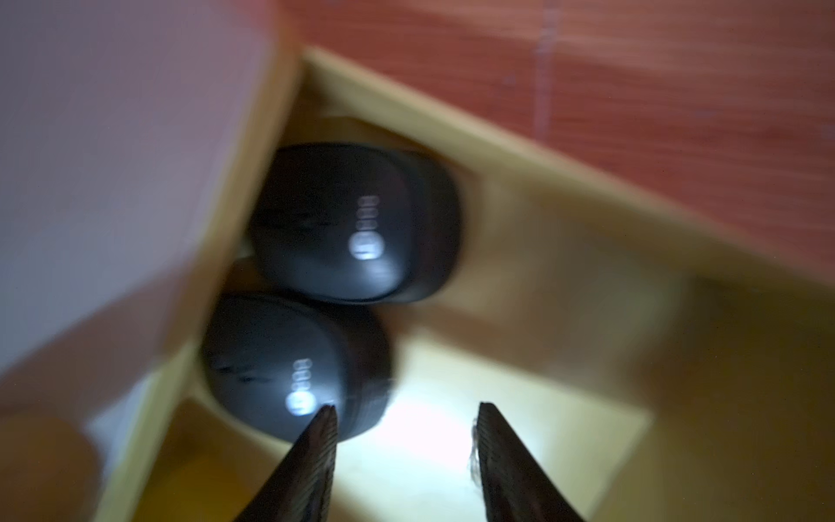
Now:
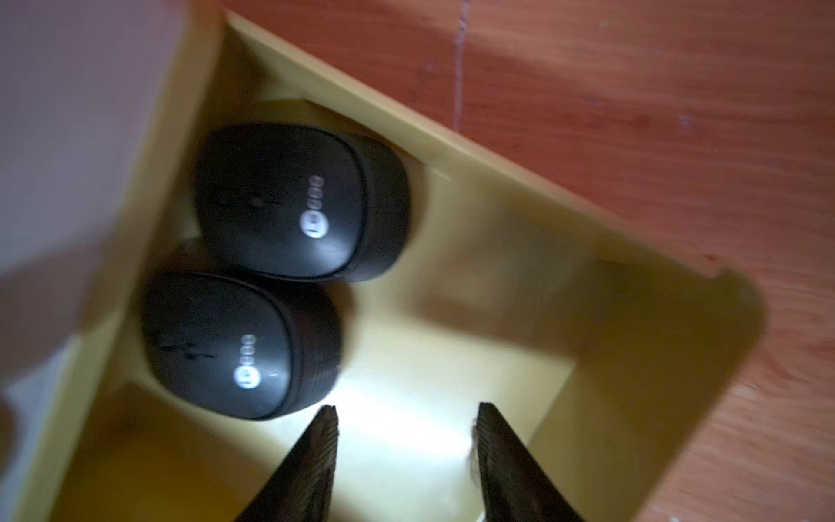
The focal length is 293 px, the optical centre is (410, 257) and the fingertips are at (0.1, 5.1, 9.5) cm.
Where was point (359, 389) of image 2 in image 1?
[407, 419]
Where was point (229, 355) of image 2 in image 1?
[281, 380]
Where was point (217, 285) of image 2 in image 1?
[270, 307]
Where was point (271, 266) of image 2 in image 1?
[321, 289]
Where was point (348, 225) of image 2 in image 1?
[400, 245]
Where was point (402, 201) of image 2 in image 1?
[452, 220]
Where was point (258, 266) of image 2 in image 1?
[309, 289]
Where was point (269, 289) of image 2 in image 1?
[322, 312]
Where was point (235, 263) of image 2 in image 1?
[286, 285]
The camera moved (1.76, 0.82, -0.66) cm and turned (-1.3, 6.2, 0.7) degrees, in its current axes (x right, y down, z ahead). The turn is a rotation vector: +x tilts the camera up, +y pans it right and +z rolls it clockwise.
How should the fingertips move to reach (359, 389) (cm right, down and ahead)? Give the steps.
Same point in image 1: (407, 419)
Lens distortion: small
Corrected for the turn = (407, 419) rotated by (1.3, -6.2, -0.7) degrees = (377, 412)
Shift in y = 412 - 389 = 23 px
Pixels from centre = 412 - 257 = 155 px
Depth = (focal length * move down - pixels from centre * move ahead) / shift = (293 * 0.82 - 155 * (-0.66)) / 23 = (240.26 - (-102.3)) / 23 = 342.56 / 23 = 14.9 cm
Right of the camera: about -2.6 cm
Down from the camera: about 6.3 cm
From the fingertips = (right, down, depth) - fingertips = (-2.6, 6.3, 14.9) - (0.1, 5.1, 9.5) = (-2.7, 1.2, 5.4) cm
If I closed now, would that point be between the fingertips? no
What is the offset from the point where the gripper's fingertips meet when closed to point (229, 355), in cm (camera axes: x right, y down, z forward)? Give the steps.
Same point in image 1: (281, 380)
Lens distortion: small
Corrected for the turn = (281, 380) rotated by (1.3, -6.2, -0.7) degrees = (244, 381)
Shift in y = 381 - 355 = 26 px
Pixels from centre = 381 - 257 = 124 px
Depth = (focal length * move down - pixels from centre * move ahead) / shift = (293 * 0.82 - 124 * (-0.66)) / 26 = (240.26 - (-81.84)) / 26 = 322.1 / 26 = 12.4 cm
Right of the camera: about -7.7 cm
Down from the camera: about 3.9 cm
From the fingertips = (right, down, depth) - fingertips = (-7.7, 3.9, 12.4) - (0.1, 5.1, 9.5) = (-7.8, -1.2, 2.9) cm
If I closed now, would that point be between the fingertips? no
